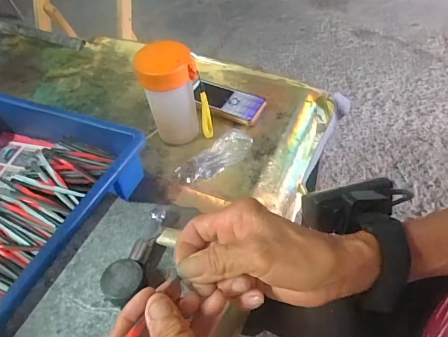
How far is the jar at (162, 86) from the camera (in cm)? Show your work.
Edges: (155, 41), (192, 139)
Physical size ≈ 14.0 cm
Size in the image = √((192 - 155)² + (139 - 41)²) = 105 px
Focal length ≈ 370 px
Distance = focal length × physical size / size in the image = 370 × 14.0 / 105 = 49.3 cm
